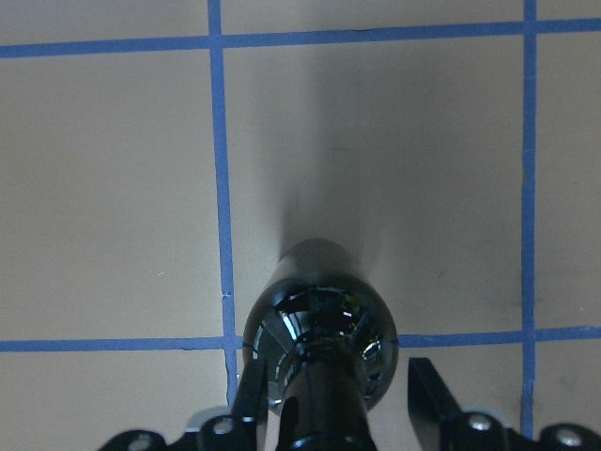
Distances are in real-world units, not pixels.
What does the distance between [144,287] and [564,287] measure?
33.8 cm

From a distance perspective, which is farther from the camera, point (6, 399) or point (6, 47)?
point (6, 399)

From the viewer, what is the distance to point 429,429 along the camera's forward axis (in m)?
0.126

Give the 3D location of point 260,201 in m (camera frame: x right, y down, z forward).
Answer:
(-0.035, -0.019, 0.345)

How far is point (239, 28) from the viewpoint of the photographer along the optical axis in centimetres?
33.3

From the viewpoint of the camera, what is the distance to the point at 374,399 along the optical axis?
18.0 cm

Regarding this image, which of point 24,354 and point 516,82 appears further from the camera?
point 24,354

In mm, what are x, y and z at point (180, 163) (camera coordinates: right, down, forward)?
(-98, -48, 344)

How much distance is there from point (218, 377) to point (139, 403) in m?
0.071

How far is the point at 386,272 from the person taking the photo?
34.8 cm

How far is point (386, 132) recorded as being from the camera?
33.8cm

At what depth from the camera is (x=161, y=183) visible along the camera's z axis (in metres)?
0.346

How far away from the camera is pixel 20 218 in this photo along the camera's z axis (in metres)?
0.351

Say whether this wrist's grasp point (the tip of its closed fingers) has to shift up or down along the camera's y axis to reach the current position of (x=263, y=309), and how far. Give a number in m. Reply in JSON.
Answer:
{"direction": "up", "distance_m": 0.021}

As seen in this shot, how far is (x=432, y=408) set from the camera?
123mm

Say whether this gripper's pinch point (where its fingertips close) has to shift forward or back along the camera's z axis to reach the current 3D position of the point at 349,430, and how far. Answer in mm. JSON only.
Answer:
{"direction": "back", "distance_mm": 49}

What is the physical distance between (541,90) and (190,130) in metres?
0.273

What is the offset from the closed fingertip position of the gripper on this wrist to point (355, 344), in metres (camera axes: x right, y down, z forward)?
(0.008, -0.011, 0.013)

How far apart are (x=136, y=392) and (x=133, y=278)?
0.315 ft

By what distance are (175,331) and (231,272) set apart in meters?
0.068

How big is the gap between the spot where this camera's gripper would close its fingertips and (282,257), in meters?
0.194

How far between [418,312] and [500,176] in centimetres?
12.5

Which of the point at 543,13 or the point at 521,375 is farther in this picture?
the point at 521,375

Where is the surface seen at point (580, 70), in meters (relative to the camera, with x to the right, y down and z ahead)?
(0.211, -0.118, 0.330)

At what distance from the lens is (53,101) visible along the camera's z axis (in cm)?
34.2
